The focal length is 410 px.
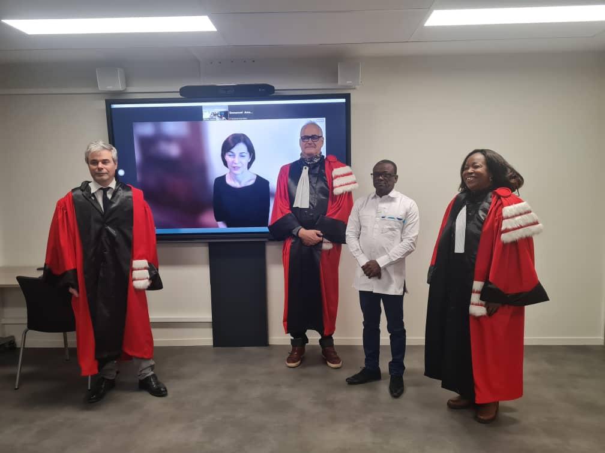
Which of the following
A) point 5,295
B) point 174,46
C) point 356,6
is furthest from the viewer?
point 5,295

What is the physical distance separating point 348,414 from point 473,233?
1371mm

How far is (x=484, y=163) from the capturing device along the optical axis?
242 centimetres

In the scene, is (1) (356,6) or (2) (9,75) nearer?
(1) (356,6)

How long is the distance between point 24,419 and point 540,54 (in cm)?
478

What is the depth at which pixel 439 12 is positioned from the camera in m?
2.61

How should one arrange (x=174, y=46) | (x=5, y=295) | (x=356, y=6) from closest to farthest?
(x=356, y=6) < (x=174, y=46) < (x=5, y=295)

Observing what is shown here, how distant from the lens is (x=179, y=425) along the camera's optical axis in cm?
252

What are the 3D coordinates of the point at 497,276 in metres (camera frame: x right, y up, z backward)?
(1.10, -0.28, -2.30)

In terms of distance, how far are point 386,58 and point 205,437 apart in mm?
3226

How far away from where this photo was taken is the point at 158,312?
151 inches

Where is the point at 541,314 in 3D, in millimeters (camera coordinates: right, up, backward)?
(2165, -798, -3703)

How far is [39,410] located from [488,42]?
4.24 m

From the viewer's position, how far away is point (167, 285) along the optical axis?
3.80m

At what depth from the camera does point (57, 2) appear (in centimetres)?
236

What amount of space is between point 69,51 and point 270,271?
8.18 feet

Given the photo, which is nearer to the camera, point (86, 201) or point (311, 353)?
point (86, 201)

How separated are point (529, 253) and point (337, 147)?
1.77 meters

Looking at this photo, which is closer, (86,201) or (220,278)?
(86,201)

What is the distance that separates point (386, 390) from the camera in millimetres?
2869

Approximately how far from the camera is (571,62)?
350 cm

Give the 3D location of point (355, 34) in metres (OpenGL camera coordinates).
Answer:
(0.39, 1.41, -2.98)

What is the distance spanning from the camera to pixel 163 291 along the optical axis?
3.81 metres
